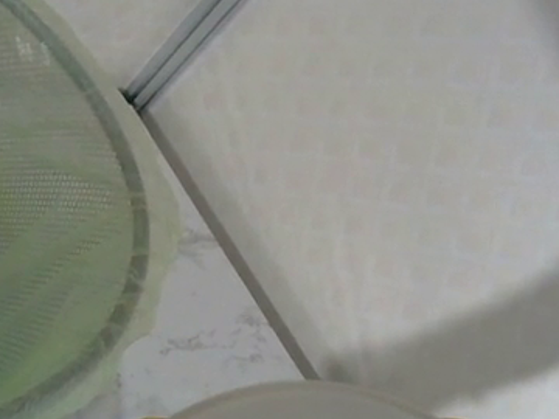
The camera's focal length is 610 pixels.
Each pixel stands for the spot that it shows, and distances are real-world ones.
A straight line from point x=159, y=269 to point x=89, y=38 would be 23.2 inches long.
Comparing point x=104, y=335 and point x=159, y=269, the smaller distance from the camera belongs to point x=104, y=335.
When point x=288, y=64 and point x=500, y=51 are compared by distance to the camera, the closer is point x=500, y=51.
